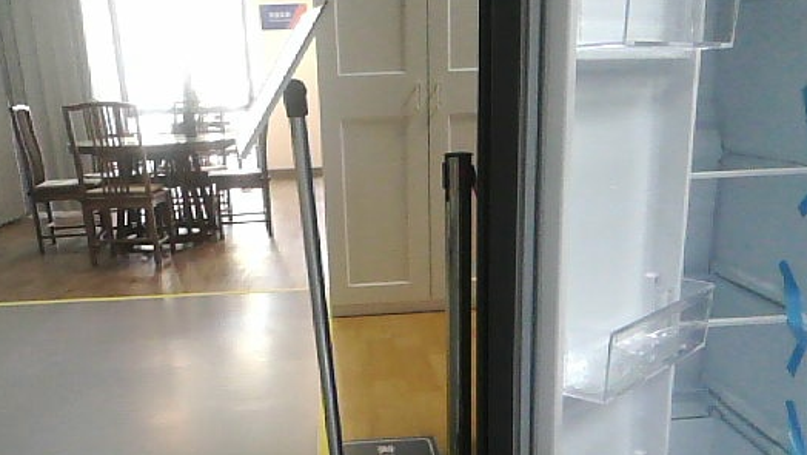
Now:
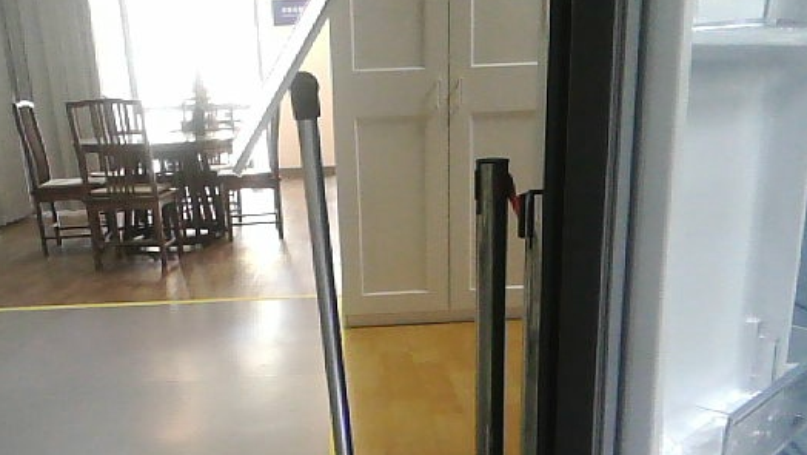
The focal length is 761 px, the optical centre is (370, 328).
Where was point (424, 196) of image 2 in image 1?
[405, 193]
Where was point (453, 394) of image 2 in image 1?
[433, 375]
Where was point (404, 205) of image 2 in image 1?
[387, 202]
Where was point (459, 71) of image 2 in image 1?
[438, 75]
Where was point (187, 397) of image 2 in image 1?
[184, 380]
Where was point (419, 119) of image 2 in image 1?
[400, 120]
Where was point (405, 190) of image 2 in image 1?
[388, 187]
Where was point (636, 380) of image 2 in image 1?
[546, 311]
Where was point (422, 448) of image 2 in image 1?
[403, 421]
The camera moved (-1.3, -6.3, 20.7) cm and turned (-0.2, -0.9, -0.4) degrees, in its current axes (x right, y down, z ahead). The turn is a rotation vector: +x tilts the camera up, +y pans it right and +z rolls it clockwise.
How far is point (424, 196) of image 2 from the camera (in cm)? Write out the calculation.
In image 1: (405, 193)
Lens distortion: small
Without the rotation = (405, 193) rotated by (0.2, 0.9, 0.4) degrees = (418, 190)
Parallax in x = 418 - 424 = -6 px, too small to triangulate
Depth ≈ 341.8 cm
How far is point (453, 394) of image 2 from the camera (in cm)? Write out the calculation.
In image 1: (433, 375)
Lens distortion: small
Without the rotation = (433, 375) rotated by (0.2, 0.9, 0.4) degrees = (445, 373)
Parallax in y = 373 - 394 = -21 px
Pixels from centre = 373 - 328 = 45 px
Depth = (focal length × move down - pixels from centre × move ahead) / parallax = (761 × (-6.3) - 45 × 20.7) / (-21) = (-4794.3 - 931.5) / (-21) = -5725.8 / (-21) = 272.7 cm
